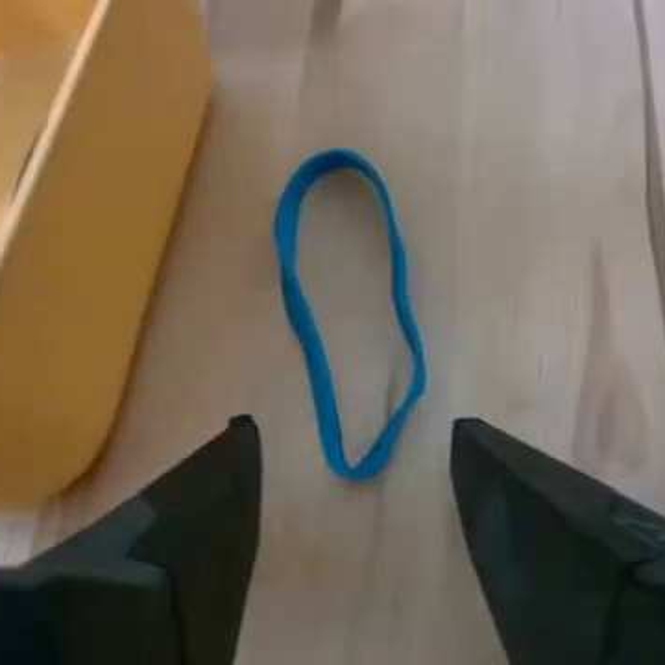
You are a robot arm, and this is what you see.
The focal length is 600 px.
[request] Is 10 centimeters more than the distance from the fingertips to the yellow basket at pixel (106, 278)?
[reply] yep
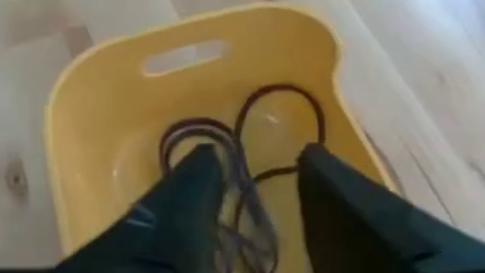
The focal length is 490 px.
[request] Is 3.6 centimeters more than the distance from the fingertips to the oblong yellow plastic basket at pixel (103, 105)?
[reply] nope
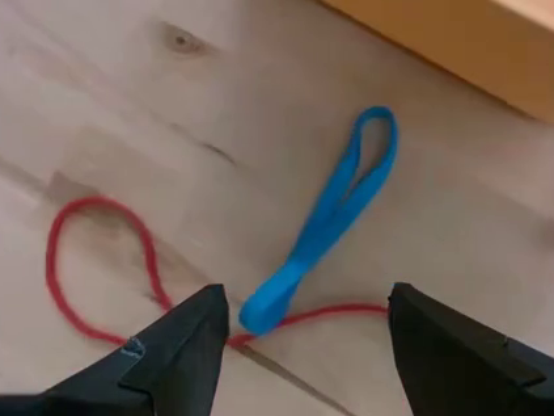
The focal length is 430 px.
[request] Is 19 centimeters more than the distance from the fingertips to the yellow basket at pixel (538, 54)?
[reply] yep
